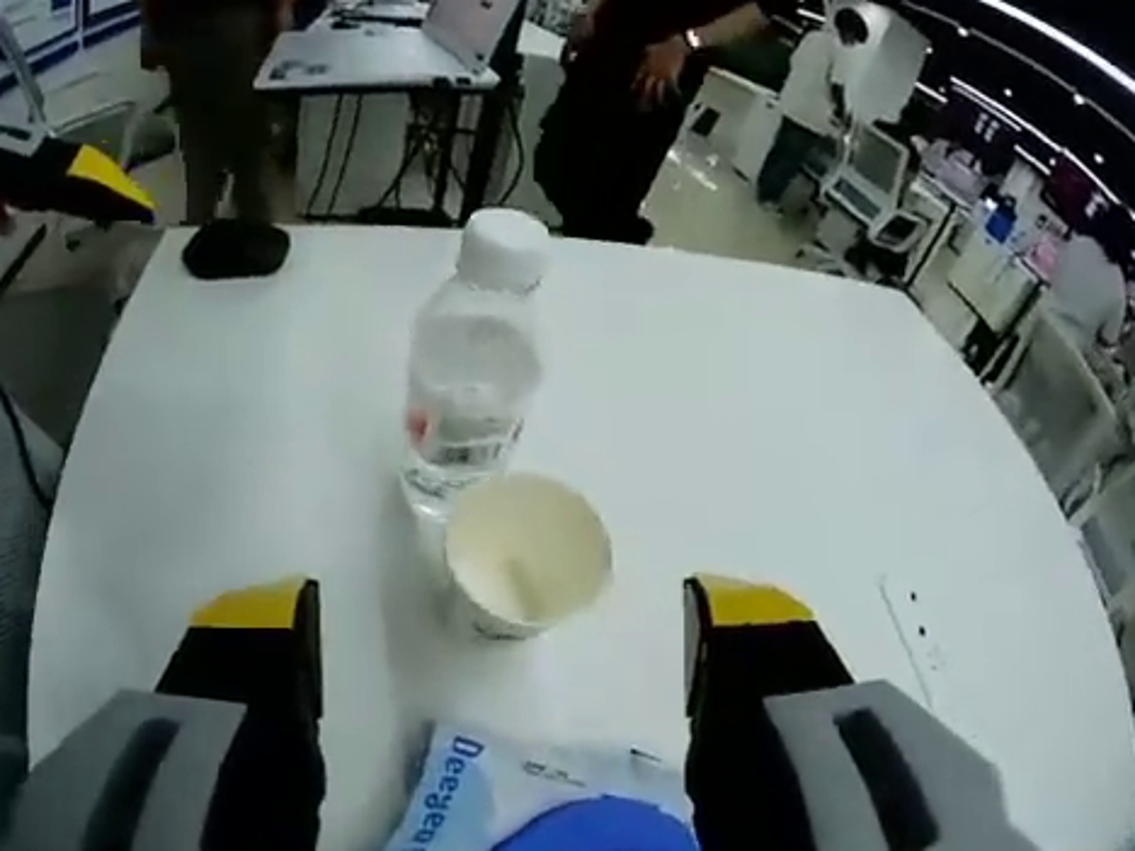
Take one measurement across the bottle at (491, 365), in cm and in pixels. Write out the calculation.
Actual size ≈ 5.5 cm
Endpoints: (411, 360), (539, 369)
Size in the image = √((539 − 411)² + (369 − 360)²) = 128 px
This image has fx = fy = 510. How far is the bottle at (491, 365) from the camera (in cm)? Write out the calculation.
Distance = focal length × actual size ÷ size in the image = 510 × 5.5 ÷ 128 = 21.9 cm
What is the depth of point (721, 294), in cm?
55.8
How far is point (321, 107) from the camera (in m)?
1.562
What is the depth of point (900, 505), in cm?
36.9
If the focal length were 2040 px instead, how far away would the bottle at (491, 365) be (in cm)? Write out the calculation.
Distance = focal length × actual size ÷ size in the image = 2040 × 5.5 ÷ 128 = 87.7 cm
